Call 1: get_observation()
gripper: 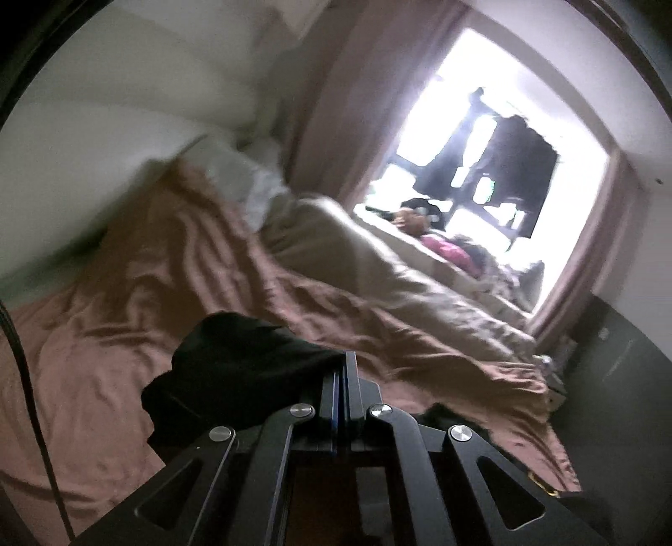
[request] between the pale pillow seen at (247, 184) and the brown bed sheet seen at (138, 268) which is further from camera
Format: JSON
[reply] {"estimate": "pale pillow"}
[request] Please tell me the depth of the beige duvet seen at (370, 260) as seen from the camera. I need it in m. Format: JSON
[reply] {"estimate_m": 0.944}
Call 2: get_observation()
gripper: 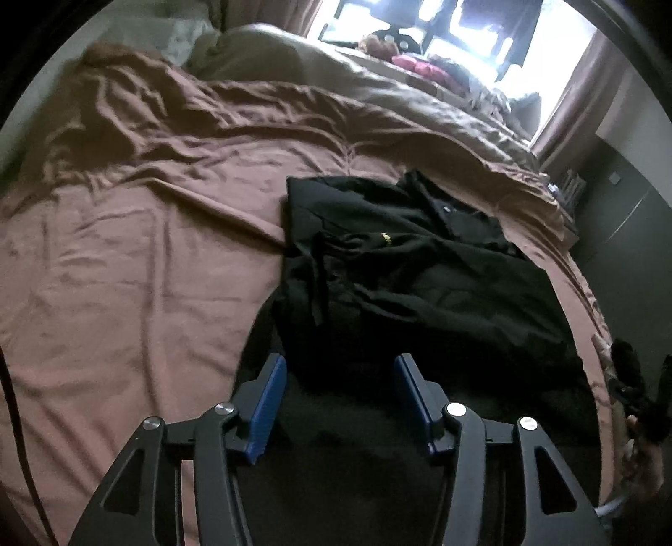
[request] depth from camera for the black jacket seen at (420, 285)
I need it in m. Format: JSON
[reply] {"estimate_m": 0.278}
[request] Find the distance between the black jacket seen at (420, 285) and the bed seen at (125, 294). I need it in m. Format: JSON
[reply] {"estimate_m": 0.309}
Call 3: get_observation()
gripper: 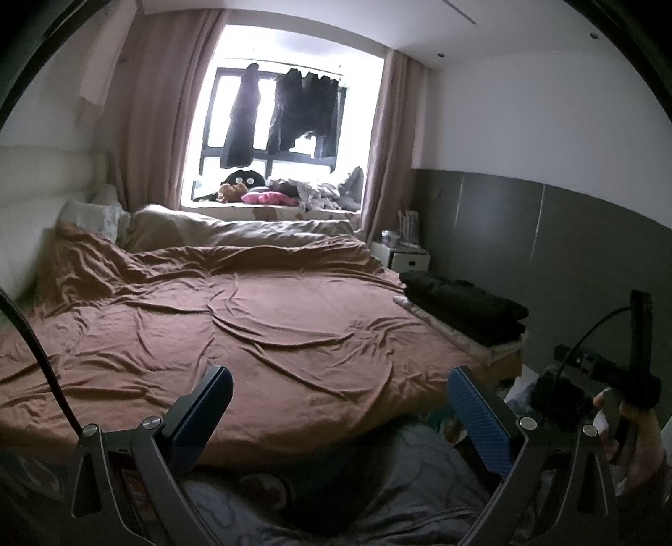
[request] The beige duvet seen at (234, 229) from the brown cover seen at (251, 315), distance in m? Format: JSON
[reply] {"estimate_m": 0.808}
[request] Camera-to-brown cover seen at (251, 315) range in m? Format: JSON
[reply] {"estimate_m": 0.701}
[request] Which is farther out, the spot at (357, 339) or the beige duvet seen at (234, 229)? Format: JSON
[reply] {"estimate": "beige duvet seen at (234, 229)"}
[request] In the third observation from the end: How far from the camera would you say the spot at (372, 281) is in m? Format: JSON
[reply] {"estimate_m": 0.937}
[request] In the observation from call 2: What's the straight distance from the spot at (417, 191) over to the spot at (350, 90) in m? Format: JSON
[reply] {"estimate_m": 0.539}
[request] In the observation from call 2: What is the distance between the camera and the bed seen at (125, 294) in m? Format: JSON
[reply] {"estimate_m": 0.182}
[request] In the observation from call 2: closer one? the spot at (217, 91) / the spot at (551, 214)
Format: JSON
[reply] {"estimate": "spot at (217, 91)"}
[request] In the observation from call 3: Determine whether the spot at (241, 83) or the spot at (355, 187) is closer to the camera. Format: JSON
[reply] {"estimate": "spot at (241, 83)"}
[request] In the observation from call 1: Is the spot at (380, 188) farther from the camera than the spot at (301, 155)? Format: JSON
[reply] {"estimate": true}
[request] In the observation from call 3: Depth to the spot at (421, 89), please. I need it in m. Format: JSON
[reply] {"estimate_m": 1.816}
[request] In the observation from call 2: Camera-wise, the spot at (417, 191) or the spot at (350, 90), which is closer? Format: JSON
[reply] {"estimate": "spot at (417, 191)"}
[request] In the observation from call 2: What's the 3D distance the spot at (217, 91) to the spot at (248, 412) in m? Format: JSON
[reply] {"estimate_m": 0.656}
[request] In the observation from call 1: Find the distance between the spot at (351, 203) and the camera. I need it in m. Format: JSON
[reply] {"estimate_m": 1.319}
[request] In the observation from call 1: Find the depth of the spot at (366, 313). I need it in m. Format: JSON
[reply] {"estimate_m": 0.740}
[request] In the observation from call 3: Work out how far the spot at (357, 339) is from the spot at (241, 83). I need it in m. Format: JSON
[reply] {"estimate_m": 2.355}
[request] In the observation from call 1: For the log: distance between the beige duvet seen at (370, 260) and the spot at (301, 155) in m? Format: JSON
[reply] {"estimate_m": 0.694}
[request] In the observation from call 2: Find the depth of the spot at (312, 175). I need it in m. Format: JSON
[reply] {"estimate_m": 0.384}
